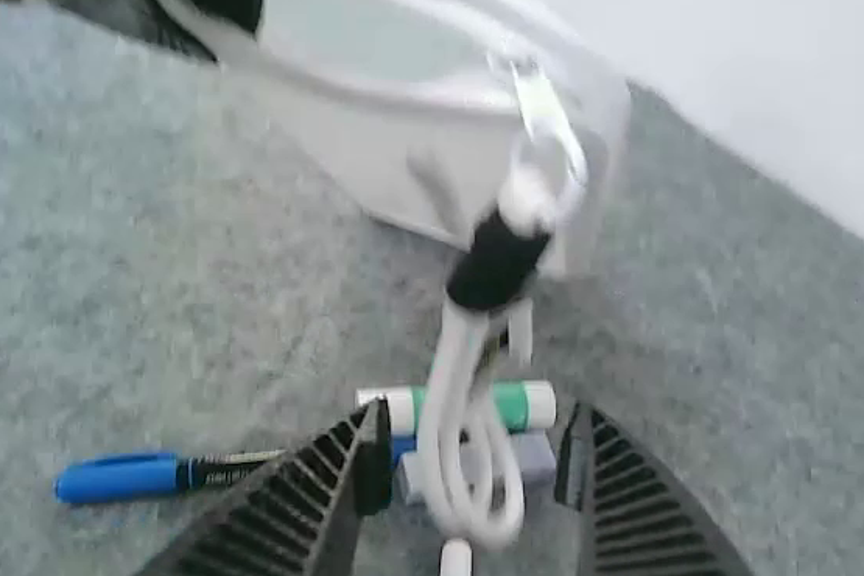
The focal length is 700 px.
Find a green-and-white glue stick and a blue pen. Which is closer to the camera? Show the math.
Green-and-white glue stick: pixel (526, 403), depth ≈ 28.5 cm
Blue pen: pixel (142, 474), depth ≈ 24.4 cm
Comparison: 24.4 < 28.5
Answer: blue pen
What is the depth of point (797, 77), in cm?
40.4
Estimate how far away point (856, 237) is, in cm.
40.3
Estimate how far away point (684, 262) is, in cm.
37.2
